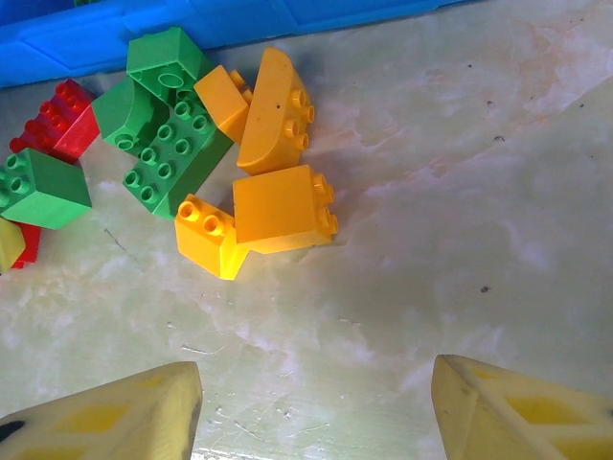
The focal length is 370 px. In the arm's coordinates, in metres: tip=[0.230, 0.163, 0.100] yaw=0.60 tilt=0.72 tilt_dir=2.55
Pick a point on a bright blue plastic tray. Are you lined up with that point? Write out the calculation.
Bright blue plastic tray: pixel (52, 38)
Spot straight below the gripper: (375, 347)
Error right in the image ≈ -0.164 m
Error up in the image ≈ 0.170 m
Image right, in the arm's axes = (cos(yaw), sin(yaw)) = (cos(0.60), sin(0.60)) = (0.825, 0.565)
Image up, in the arm's axes = (-sin(yaw), cos(yaw)) = (-0.565, 0.825)
Move = error right × image right + error up × image up = -0.164 × (0.825, 0.565) + 0.170 × (-0.565, 0.825) = (-0.231, 0.048) m
Goal = tip + move = (0.230, 0.163) + (-0.231, 0.048) = (-0.001, 0.211) m
Length of the move = √((-0.231)² + 0.048²) = 0.236 m
Lined up (within 0.02 m)? 0.236 ≥ 0.02, so no
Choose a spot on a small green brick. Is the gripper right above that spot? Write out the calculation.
Small green brick: pixel (130, 114)
Spot straight below the gripper: (375, 347)
Error right in the image ≈ -0.124 m
Error up in the image ≈ 0.127 m
Image right, in the arm's axes = (cos(yaw), sin(yaw)) = (cos(0.60), sin(0.60)) = (0.825, 0.565)
Image up, in the arm's axes = (-sin(yaw), cos(yaw)) = (-0.565, 0.825)
Move = error right × image right + error up × image up = -0.124 × (0.825, 0.565) + 0.127 × (-0.565, 0.825) = (-0.174, 0.035) m
Goal = tip + move = (0.230, 0.163) + (-0.174, 0.035) = (0.056, 0.198) m
Length of the move = √((-0.174)² + 0.035²) = 0.177 m
Lined up (within 0.02 m)? 0.177 ≥ 0.02, so no
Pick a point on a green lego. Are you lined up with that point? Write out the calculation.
Green lego: pixel (43, 189)
Spot straight below the gripper: (375, 347)
Error right in the image ≈ -0.179 m
Error up in the image ≈ 0.089 m
Image right, in the arm's axes = (cos(yaw), sin(yaw)) = (cos(0.60), sin(0.60)) = (0.825, 0.565)
Image up, in the arm's axes = (-sin(yaw), cos(yaw)) = (-0.565, 0.825)
Move = error right × image right + error up × image up = -0.179 × (0.825, 0.565) + 0.089 × (-0.565, 0.825) = (-0.198, -0.028) m
Goal = tip + move = (0.230, 0.163) + (-0.198, -0.028) = (0.032, 0.135) m
Length of the move = √((-0.198)² + (-0.028)²) = 0.200 m
Lined up (within 0.02 m)? 0.200 ≥ 0.02, so no
